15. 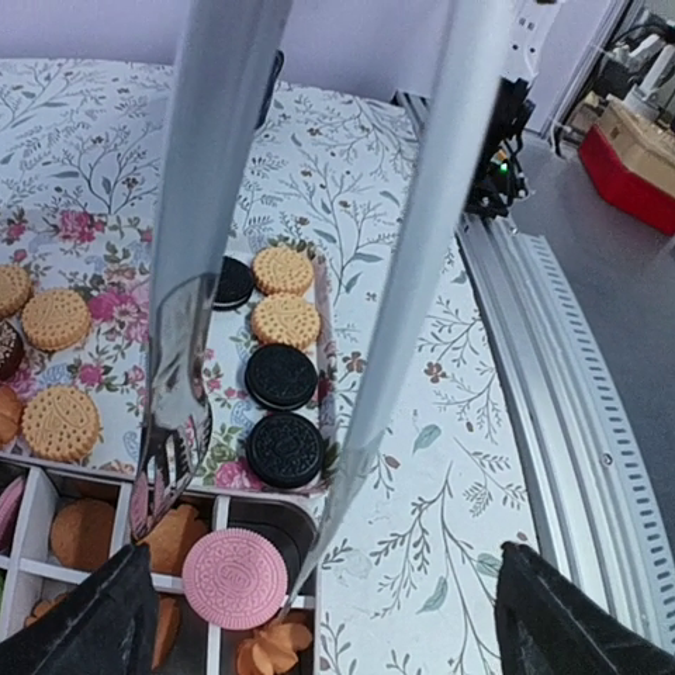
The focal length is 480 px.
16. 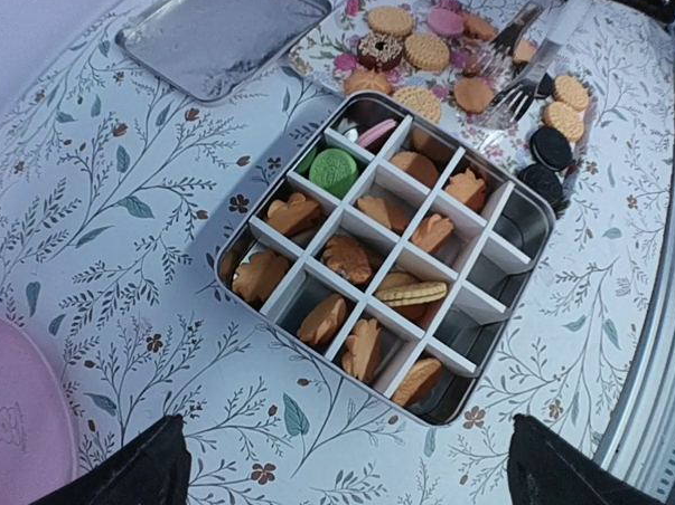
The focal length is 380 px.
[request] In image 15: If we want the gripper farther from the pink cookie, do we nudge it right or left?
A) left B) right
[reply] B)
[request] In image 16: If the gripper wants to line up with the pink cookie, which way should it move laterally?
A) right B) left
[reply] A)
